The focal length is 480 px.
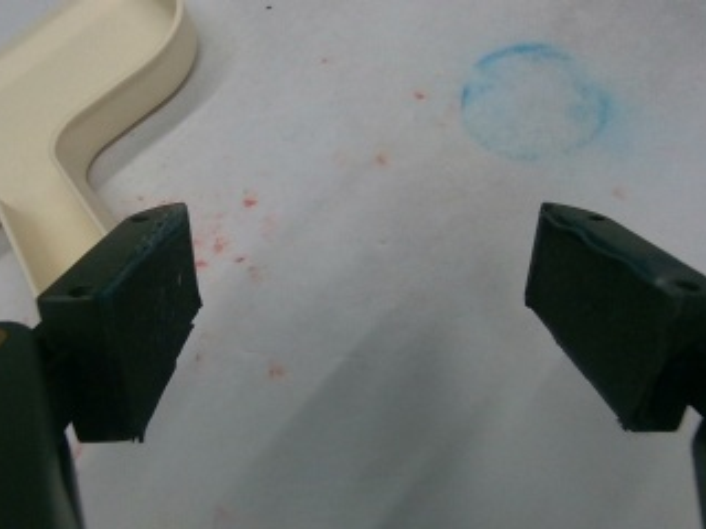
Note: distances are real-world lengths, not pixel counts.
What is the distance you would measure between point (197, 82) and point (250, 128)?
3.7 centimetres

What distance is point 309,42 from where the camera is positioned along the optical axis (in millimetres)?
187

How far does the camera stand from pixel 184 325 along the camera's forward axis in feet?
0.334

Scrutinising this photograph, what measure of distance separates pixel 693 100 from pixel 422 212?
89 millimetres

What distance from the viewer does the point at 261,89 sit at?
181 mm

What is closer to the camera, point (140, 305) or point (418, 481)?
point (140, 305)

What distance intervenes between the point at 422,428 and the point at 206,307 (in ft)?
0.239

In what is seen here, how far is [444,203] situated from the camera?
14.7 centimetres

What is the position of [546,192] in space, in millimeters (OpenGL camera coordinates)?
(57, 21, -143)

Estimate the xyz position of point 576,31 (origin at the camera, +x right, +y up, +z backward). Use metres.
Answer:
(0.077, 0.080, -0.166)

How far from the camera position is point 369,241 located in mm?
146

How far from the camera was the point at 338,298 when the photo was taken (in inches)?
5.50

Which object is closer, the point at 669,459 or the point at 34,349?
the point at 34,349

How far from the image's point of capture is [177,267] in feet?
0.324

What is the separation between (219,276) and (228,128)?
60mm

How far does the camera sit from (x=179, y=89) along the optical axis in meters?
0.188

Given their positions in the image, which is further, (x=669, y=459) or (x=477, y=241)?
(x=477, y=241)
